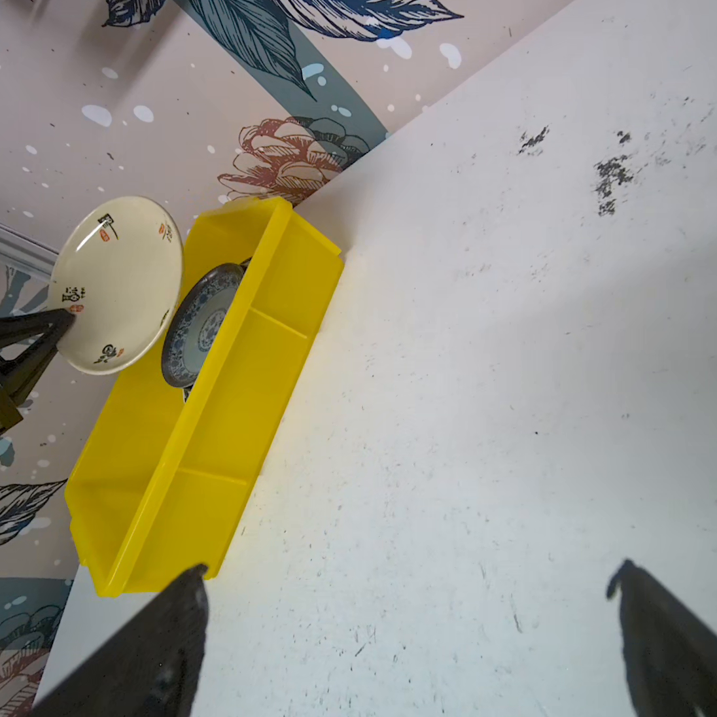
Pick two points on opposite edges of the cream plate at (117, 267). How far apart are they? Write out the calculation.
Real size ≈ 16.4 cm
Edge pixels: (100, 374), (129, 196)
Size in the image = √((129 − 100)² + (374 − 196)²) = 180 px
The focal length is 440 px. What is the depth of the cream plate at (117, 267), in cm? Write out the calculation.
Distance = focal length × real size ÷ size in the image = 440 × 16.4 ÷ 180 = 40.1 cm
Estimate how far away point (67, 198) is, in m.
0.681
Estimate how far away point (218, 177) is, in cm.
64.1
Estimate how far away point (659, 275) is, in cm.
26.7
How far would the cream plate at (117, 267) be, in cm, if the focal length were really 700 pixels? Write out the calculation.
Distance = focal length × real size ÷ size in the image = 700 × 16.4 ÷ 180 = 63.8 cm
